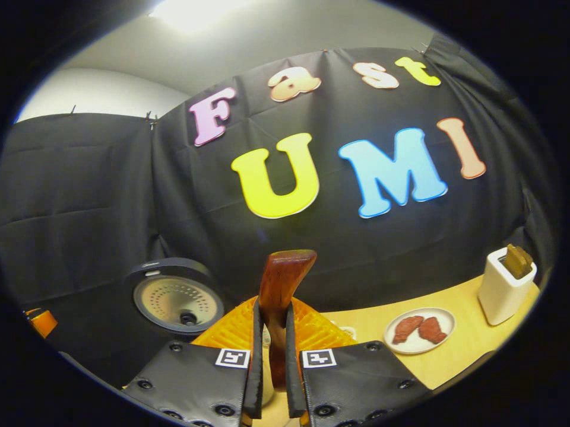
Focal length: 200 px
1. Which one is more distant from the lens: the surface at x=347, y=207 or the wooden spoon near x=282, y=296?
The surface at x=347, y=207
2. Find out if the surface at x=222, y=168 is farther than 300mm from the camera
Yes
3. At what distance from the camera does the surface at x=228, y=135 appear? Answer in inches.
About 30.7in
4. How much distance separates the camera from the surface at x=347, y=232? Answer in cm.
About 65.8cm
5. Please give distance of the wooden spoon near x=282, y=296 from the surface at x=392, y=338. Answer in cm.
About 48.8cm
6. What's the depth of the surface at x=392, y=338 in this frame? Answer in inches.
About 13.3in
